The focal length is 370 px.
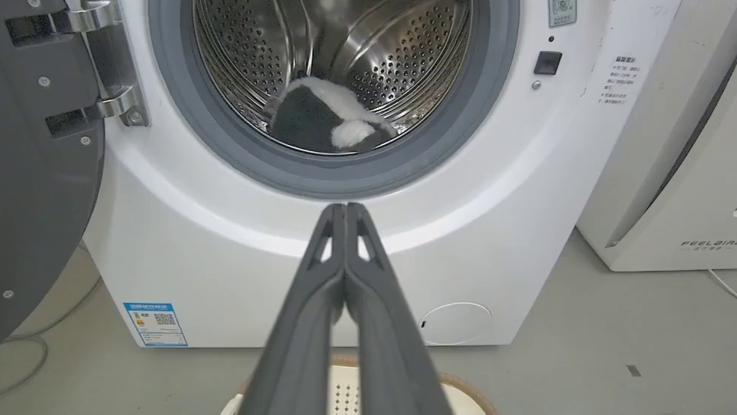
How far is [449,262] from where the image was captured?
491mm

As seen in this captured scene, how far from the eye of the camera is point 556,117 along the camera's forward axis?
1.274ft

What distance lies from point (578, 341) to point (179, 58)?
0.76 meters

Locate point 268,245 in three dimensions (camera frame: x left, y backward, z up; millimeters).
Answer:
(126, -457, -48)

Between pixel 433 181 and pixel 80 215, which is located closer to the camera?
pixel 80 215

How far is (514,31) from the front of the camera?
0.34m

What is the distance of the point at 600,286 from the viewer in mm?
796

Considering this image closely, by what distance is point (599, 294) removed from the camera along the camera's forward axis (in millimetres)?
779

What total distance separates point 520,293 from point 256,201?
39.4 cm

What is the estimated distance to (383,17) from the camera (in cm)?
67.1

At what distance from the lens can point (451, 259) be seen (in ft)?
1.60

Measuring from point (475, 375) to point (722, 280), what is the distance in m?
0.67

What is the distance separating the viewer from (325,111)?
542 millimetres

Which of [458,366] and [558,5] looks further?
[458,366]

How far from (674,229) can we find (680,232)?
0.02 metres

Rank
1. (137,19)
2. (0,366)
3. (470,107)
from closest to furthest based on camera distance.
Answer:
(137,19) → (470,107) → (0,366)

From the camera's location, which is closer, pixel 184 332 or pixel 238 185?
pixel 238 185

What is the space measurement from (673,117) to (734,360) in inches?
18.01

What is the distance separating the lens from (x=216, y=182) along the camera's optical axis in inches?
16.31

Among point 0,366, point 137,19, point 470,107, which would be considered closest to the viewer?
point 137,19

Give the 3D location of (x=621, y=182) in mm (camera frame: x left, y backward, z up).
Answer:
(-520, -764, 52)

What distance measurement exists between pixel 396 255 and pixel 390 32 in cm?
45.2

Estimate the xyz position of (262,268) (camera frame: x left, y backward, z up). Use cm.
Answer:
(13.9, -47.4, -8.0)
